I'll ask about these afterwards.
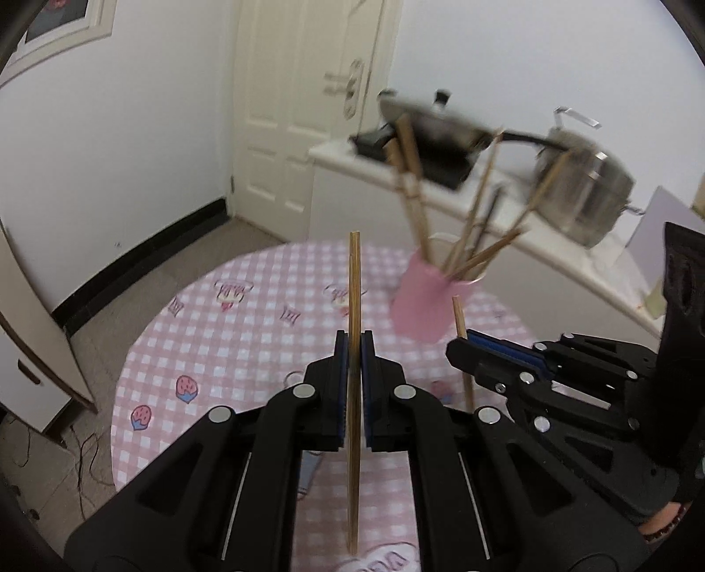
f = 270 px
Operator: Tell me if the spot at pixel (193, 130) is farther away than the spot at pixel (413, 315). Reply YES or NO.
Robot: YES
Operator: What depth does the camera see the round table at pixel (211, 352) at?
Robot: 10.3 inches
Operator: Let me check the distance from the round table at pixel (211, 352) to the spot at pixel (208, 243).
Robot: 55.0 inches
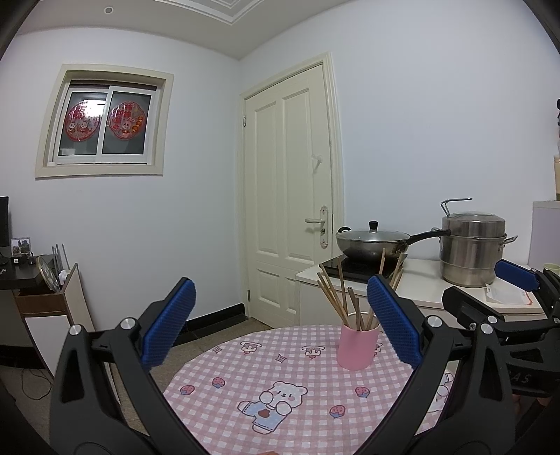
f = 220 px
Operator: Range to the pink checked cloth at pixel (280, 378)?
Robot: 13.5 inches
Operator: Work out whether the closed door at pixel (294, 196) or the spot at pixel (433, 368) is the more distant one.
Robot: the closed door at pixel (294, 196)
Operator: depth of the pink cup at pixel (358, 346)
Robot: 13.5 inches
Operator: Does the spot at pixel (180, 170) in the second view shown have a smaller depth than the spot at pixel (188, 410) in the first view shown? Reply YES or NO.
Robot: NO
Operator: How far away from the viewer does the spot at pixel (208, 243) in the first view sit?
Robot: 56.7 inches
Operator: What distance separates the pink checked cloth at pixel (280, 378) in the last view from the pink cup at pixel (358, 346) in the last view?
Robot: 6.5 inches
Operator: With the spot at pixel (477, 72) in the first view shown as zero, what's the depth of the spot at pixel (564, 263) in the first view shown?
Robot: -9.0 inches
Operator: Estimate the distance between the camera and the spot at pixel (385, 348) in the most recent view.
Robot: 15.8 inches
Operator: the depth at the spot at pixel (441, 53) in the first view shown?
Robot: 26.1 inches
